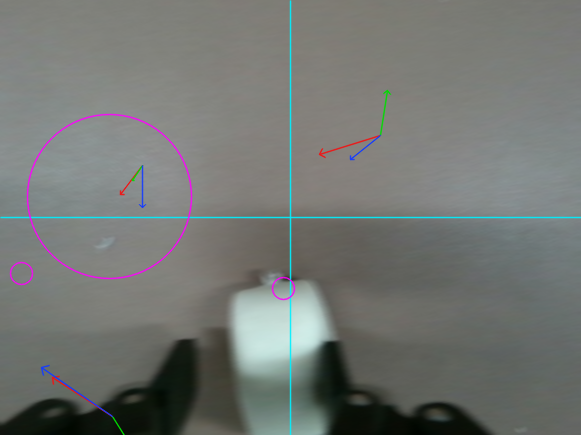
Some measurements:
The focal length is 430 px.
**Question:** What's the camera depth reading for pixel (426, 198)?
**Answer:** ~18.8 cm

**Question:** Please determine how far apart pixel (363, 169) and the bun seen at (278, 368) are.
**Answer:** ~9.1 cm

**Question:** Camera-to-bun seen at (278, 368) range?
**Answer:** ~14.2 cm

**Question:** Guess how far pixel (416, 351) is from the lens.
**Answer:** ~18.9 cm

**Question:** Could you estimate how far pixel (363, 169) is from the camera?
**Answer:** ~18.5 cm

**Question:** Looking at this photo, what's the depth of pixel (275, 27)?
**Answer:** ~18.1 cm

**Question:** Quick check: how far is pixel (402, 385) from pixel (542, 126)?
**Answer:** ~13.2 cm

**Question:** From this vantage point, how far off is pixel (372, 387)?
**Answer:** ~18.7 cm

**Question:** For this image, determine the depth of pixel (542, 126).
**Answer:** ~19.3 cm

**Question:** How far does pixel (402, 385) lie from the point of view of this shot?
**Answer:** ~18.8 cm

